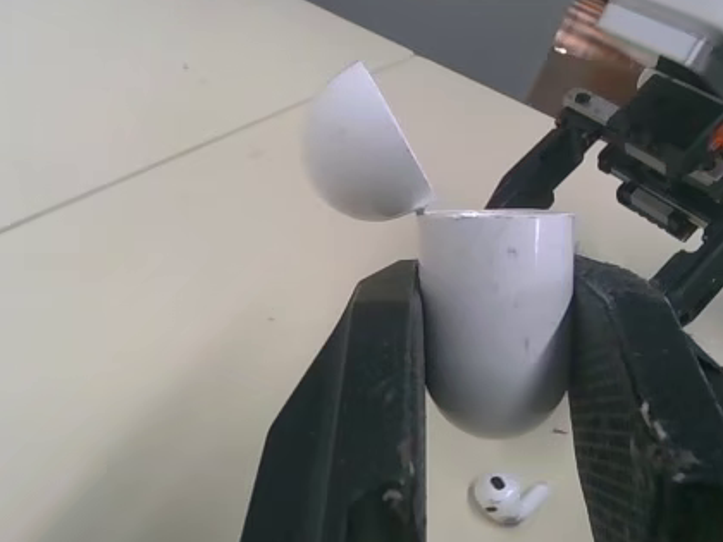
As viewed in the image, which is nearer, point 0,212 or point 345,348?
point 345,348

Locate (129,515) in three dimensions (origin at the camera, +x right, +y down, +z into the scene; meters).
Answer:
(-0.062, 0.066, 0.196)

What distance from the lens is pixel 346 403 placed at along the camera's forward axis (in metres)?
0.07

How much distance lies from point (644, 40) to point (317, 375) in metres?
0.16

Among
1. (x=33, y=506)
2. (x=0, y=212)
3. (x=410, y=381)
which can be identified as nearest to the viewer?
(x=410, y=381)

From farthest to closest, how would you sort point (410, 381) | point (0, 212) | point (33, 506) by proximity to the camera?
1. point (0, 212)
2. point (33, 506)
3. point (410, 381)

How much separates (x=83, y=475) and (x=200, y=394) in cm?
4.6

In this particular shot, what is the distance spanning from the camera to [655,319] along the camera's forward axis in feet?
0.24

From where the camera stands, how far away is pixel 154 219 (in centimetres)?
31.1

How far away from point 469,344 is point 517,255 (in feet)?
0.04

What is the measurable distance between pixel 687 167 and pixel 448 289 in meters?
0.17

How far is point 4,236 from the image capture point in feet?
0.89

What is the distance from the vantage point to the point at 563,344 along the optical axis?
0.08 meters

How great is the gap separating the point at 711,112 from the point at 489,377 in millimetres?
176

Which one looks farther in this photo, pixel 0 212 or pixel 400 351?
pixel 0 212

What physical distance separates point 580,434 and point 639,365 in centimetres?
1.6

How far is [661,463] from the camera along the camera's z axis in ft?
0.19

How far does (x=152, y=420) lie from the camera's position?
0.735ft

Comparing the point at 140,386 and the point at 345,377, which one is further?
the point at 140,386

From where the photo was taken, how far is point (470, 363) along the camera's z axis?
0.08 meters

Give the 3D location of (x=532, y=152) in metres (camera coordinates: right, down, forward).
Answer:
(0.068, -0.047, 0.263)

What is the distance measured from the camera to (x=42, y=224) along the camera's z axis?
0.927ft

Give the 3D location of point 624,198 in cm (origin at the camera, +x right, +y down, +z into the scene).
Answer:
(10.2, -2.8, 25.5)
